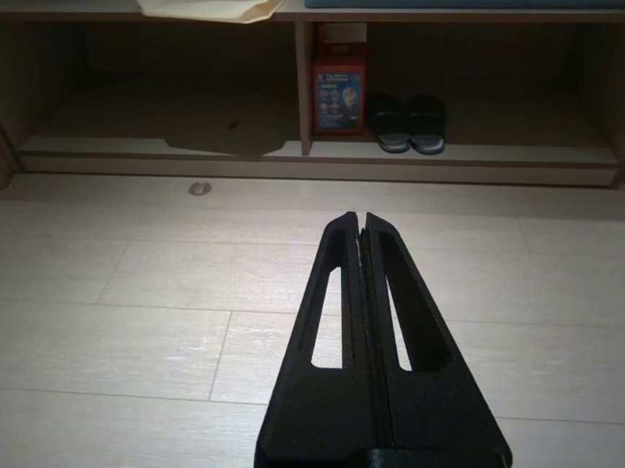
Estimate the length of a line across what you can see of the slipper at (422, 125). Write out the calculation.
Actual size ≈ 9.8 cm
Endpoints: (409, 125), (445, 125)
Size in pixels = 445 - 409 = 36 px
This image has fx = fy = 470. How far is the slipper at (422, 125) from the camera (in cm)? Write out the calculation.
Distance = focal length * actual size / size in pixels = 470 * 9.8 / 36 = 127.9 cm
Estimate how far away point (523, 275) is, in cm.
99.9
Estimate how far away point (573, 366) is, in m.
0.839
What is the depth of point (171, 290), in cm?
98.4
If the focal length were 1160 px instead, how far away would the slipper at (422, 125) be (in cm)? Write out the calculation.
Distance = focal length * actual size / size in pixels = 1160 * 9.8 / 36 = 315.8 cm
